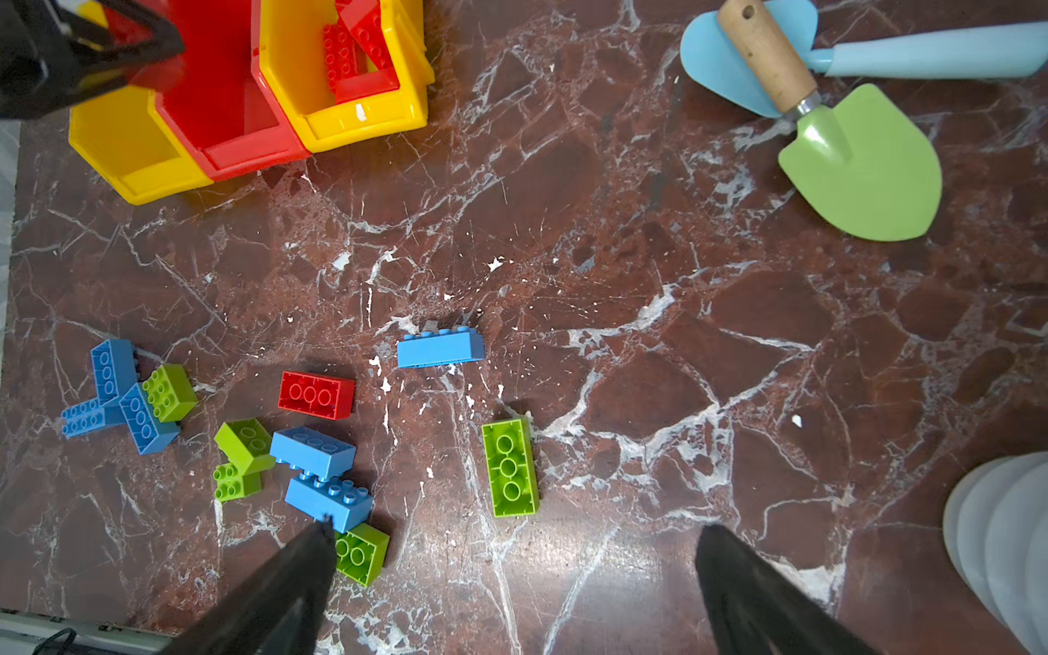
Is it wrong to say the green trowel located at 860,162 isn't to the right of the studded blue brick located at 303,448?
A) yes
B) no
A)
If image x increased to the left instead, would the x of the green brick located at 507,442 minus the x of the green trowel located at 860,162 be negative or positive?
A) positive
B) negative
A)
